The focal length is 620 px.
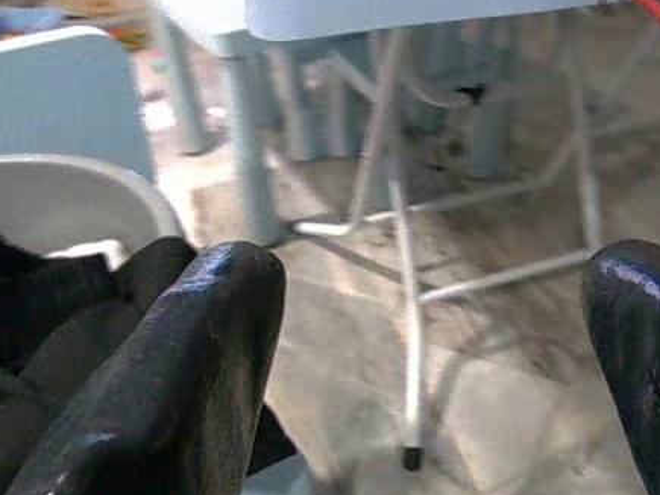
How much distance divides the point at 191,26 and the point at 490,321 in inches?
28.70

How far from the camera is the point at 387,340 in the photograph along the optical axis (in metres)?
1.086

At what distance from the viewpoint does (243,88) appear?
1.077 metres

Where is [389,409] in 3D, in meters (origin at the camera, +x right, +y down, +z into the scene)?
(0.096, 0.256, 0.982)

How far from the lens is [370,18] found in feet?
1.131

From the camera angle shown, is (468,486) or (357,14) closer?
(357,14)

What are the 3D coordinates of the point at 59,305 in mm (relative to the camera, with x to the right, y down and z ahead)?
(-146, 32, 355)

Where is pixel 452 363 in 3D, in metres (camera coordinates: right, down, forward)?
(0.209, 0.196, 1.033)

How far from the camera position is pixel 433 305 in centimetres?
113.7

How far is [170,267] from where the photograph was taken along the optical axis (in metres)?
0.375

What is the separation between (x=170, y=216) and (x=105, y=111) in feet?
0.788

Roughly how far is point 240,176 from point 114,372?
3.764ft

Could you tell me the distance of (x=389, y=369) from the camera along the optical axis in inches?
40.84

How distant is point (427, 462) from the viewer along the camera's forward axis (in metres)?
0.910

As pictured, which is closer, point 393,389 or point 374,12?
point 374,12

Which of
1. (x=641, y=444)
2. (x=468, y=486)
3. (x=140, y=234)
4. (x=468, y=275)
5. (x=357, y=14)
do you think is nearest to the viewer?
(x=641, y=444)

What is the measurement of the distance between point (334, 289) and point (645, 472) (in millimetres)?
1116

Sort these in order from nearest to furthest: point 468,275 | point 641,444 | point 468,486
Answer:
point 641,444, point 468,486, point 468,275

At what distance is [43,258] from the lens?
37.4cm

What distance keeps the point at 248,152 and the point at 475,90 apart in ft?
1.465

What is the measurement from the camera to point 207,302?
3.07 inches

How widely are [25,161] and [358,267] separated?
793mm

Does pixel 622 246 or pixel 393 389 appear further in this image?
pixel 393 389
